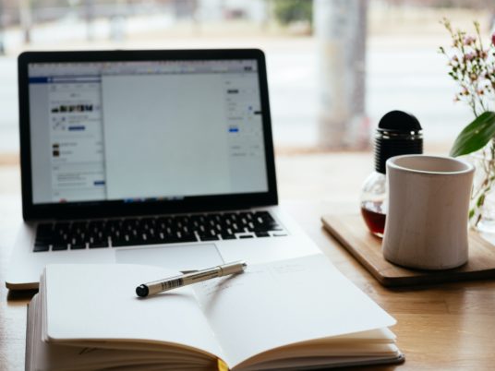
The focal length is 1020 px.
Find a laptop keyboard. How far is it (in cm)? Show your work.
Pixel: (155, 230)
Edge pixels: (35, 239), (279, 224)
Apparent span = √((279 − 35)² + (239 − 224)²) = 244 px
Actual span ≈ 26.8 cm
Distance = focal length × actual span / apparent span = 1020 × 26.8 / 244 = 112.0 cm
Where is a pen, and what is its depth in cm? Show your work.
Pixel: (189, 279)
Edge pixels: (136, 292), (246, 264)
Apparent span = √((246 − 136)² + (292 − 264)²) = 114 px
Actual span ≈ 10.2 cm
Distance = focal length × actual span / apparent span = 1020 × 10.2 / 114 = 91.3 cm
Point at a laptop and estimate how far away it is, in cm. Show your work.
Pixel: (147, 162)
Edge pixels: (22, 151), (274, 171)
Apparent span = √((274 − 22)² + (171 − 151)²) = 253 px
Actual span ≈ 29.1 cm
Distance = focal length × actual span / apparent span = 1020 × 29.1 / 253 = 117.3 cm
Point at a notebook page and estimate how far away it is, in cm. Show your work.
Pixel: (121, 306)
Edge pixels: (45, 293), (208, 323)
Apparent span = √((208 − 45)² + (323 − 293)²) = 166 px
Actual span ≈ 13.8 cm
Distance = focal length × actual span / apparent span = 1020 × 13.8 / 166 = 84.8 cm
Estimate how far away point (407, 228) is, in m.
1.00
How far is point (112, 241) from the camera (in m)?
1.08
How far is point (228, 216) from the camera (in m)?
1.16
